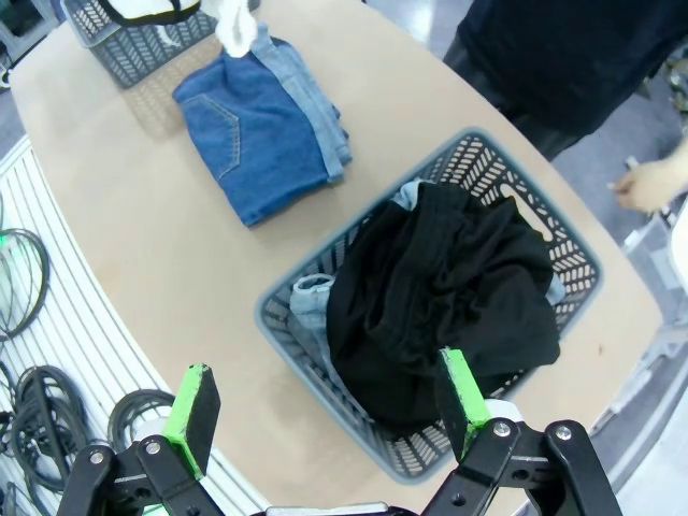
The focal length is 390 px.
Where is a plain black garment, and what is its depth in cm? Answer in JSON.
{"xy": [453, 273], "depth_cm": 33.8}
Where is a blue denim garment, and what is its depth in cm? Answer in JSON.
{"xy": [309, 298], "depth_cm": 36.7}
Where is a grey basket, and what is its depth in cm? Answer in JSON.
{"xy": [471, 161], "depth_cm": 42.7}
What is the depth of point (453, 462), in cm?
42.7
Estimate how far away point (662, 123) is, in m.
1.632
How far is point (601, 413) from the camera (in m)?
0.444
